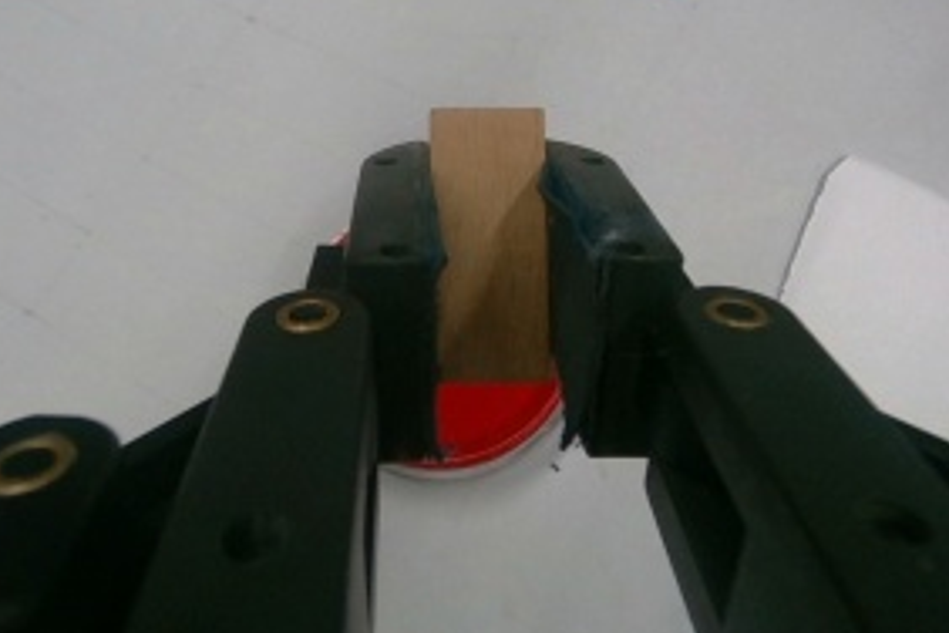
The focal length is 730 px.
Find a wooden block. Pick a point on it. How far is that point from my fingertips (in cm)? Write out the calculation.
Where the fingertips would meet: pixel (476, 221), depth ≈ 10.8 cm
Wooden block: pixel (486, 143), depth ≈ 9.9 cm
Forward = object depth − fingertip depth = 9.9 − 10.8 = -0.9 cm
Right of the fingertips ≈ 0.1 cm
Down from the fingertips ≈ -1.0 cm
Distance = √(forward² + right² + down²) = √((-0.9)² + 0.1² + (-1.0)²) = 1.3 cm
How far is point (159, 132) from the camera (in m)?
0.241
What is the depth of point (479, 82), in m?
0.236
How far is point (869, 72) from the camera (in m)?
0.225
